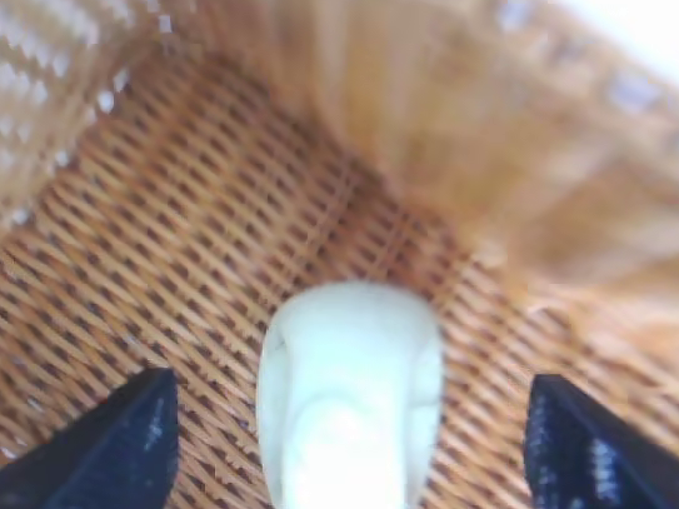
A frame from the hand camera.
Operator: Which of the spot at (28, 282) or the spot at (83, 473) is the shorter distance from the camera? Use a full sentence.
Robot: Comparing the spot at (28, 282) and the spot at (83, 473), the smaller distance from the camera belongs to the spot at (83, 473).
Operator: Work out which of the spot at (532, 445) and the spot at (128, 228) is closer to the camera. Use a full sentence.
Robot: In the depth comparison of the spot at (532, 445) and the spot at (128, 228), the closer one is the spot at (532, 445).
Operator: What's the distance from my viewpoint to the spot at (155, 179) (mm)? Use a full sentence.
Robot: The distance between the camera and the spot at (155, 179) comes out to 217 millimeters.
Operator: How far is the spot at (558, 430) from where the picture was taken (mm)? Use a full sentence.
Robot: In this image, the depth of the spot at (558, 430) is roughly 106 millimeters.
Operator: From the camera, how far is the spot at (244, 389) (mm)? Use a full sentence.
Robot: The spot at (244, 389) lies at roughly 209 millimeters from the camera.
